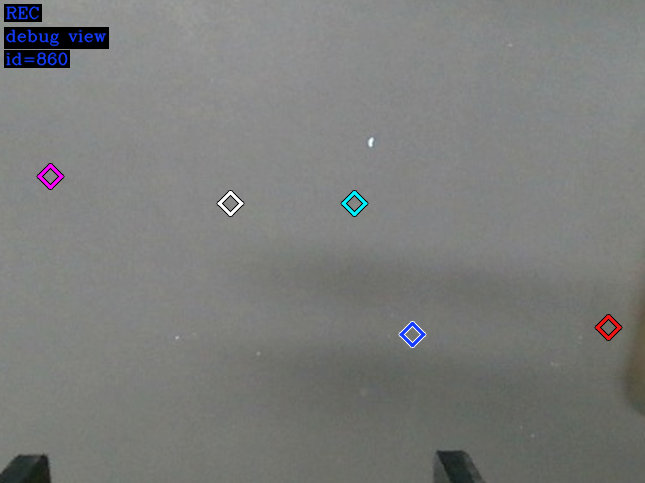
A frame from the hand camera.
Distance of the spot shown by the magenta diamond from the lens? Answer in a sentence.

From where the picture was taken, the spot shown by the magenta diamond is about 50.1 cm away.

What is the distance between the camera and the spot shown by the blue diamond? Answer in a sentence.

The spot shown by the blue diamond appears at a camera distance of 54.0 cm.

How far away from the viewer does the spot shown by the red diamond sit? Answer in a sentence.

From where the picture was taken, the spot shown by the red diamond is about 54.4 cm away.

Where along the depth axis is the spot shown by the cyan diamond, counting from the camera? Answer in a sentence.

In this image, the depth of the spot shown by the cyan diamond is roughly 51.4 cm.

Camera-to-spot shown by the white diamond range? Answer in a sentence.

The scene depth at the spot shown by the white diamond is 51.1 cm.

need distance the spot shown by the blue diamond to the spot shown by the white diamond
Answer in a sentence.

The estimated distance from the spot shown by the white diamond to the spot shown by the blue diamond is 18.1 cm.

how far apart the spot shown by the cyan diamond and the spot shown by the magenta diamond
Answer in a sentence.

The real-world distance between the spot shown by the cyan diamond and the spot shown by the magenta diamond is approximately 23.7 cm.

